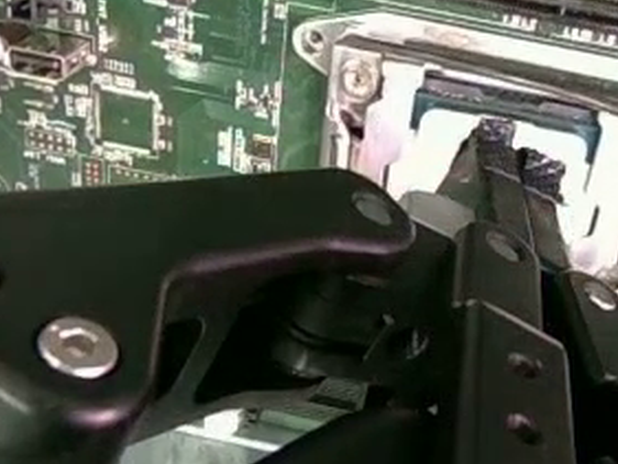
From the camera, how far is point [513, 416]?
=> 3.2 inches
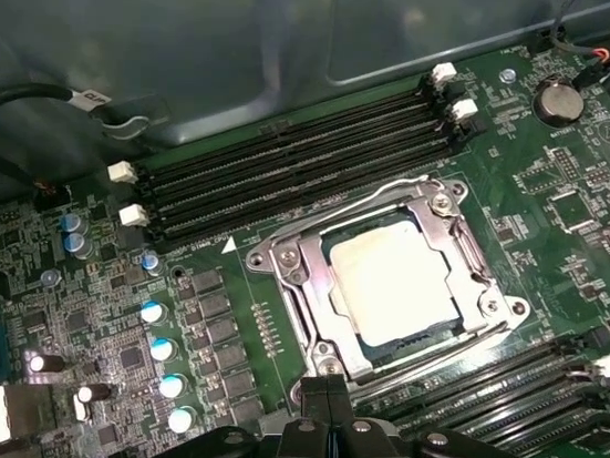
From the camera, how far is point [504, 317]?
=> 6.9 inches
